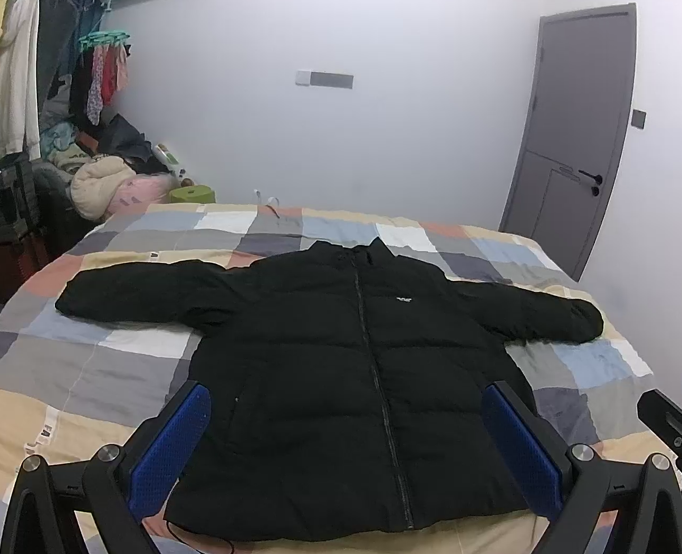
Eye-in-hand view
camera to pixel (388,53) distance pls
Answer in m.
The camera is 1.647 m from pixel (388,53).
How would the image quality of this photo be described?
The image is somewhat soft and grainy, although the main objects remain clearly recognisable.
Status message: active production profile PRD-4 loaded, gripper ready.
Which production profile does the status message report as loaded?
PRD-4
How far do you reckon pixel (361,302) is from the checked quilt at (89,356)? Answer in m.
Around 0.572 m, point to point.
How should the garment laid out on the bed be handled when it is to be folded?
It should be gripped gently by the fabric, with the sleeves folded inward first and care taken not to snag the zip.
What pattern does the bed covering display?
The bed covering displays a patchwork of multicoloured checks.
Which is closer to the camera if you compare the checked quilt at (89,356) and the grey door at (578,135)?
Closer: the checked quilt
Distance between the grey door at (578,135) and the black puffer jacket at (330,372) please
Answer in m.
approx 1.859 m
